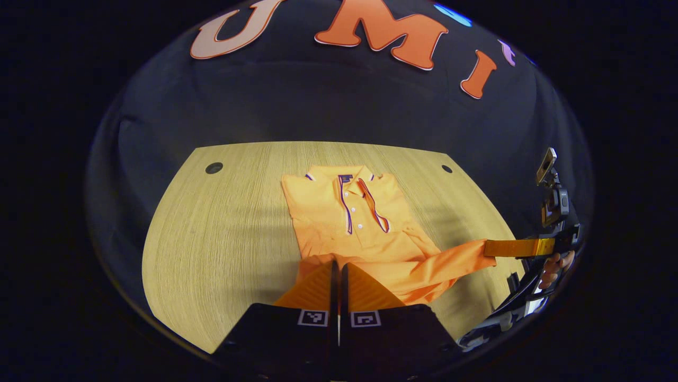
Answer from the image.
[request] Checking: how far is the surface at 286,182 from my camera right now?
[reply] 38.5 centimeters.
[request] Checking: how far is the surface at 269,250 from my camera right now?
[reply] 26.7 centimeters.
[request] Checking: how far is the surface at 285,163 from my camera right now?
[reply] 46.2 centimeters.
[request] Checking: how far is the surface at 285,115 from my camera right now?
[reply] 45.4 centimeters.
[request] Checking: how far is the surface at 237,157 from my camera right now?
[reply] 45.6 centimeters.
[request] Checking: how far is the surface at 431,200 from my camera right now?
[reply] 45.0 centimeters.
